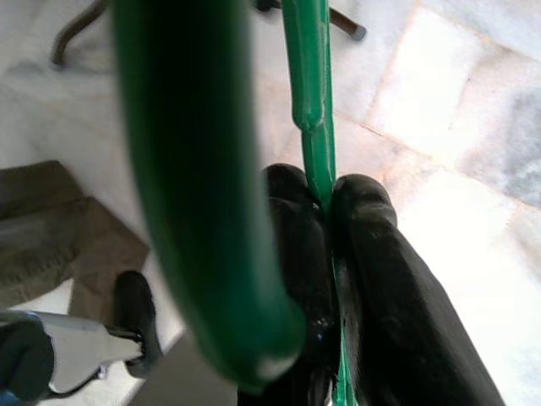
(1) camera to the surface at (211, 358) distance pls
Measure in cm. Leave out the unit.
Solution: 6.7
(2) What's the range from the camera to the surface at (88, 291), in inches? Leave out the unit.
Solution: 25.3
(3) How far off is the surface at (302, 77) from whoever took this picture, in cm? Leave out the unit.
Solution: 6.9
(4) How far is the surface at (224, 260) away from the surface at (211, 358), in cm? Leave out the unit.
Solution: 2.0
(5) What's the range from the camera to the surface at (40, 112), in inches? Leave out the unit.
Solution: 28.4
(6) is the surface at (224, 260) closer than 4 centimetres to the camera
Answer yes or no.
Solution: no
